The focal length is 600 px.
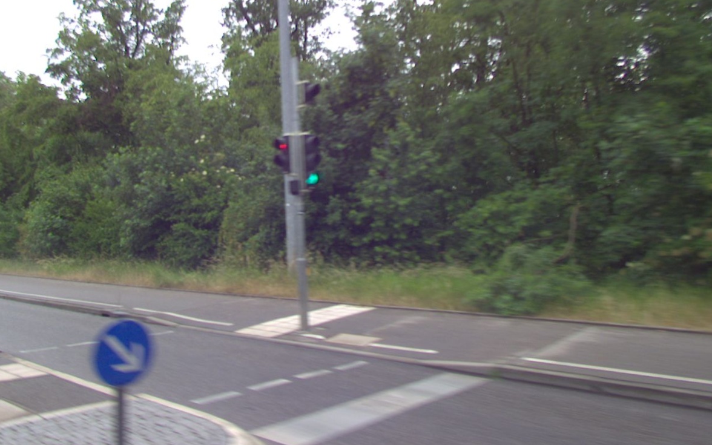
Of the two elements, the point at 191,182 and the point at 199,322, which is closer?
the point at 199,322

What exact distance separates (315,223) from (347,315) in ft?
19.8

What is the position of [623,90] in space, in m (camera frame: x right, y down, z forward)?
(6.12, -2.98, 15.22)

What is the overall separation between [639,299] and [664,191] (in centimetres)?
406

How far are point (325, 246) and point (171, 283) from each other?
4.27 meters

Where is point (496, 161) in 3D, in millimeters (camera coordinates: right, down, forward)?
(3317, -1422, 15247)

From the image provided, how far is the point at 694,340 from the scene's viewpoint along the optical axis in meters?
8.31

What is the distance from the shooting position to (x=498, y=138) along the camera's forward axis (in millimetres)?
16590

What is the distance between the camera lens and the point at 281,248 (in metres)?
16.3

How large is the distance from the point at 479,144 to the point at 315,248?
15.6ft

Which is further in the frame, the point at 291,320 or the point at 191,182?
the point at 191,182

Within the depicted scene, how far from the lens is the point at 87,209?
25530 millimetres

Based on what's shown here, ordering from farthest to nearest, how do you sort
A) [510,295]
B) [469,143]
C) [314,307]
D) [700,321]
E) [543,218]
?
1. [469,143]
2. [543,218]
3. [314,307]
4. [510,295]
5. [700,321]

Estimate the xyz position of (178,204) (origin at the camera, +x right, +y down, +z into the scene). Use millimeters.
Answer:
(-6102, -618, 20178)

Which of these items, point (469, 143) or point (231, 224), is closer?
point (469, 143)

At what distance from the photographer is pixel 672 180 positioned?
11.3 m

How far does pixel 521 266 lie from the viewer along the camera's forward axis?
11891 millimetres

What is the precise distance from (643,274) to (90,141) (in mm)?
31741

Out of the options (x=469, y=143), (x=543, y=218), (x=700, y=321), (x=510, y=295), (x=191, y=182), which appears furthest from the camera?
(x=191, y=182)

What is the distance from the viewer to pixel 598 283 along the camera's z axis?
10.3 m

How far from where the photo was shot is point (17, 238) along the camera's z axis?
104 feet

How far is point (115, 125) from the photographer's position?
3282 cm

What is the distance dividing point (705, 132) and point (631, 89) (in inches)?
137
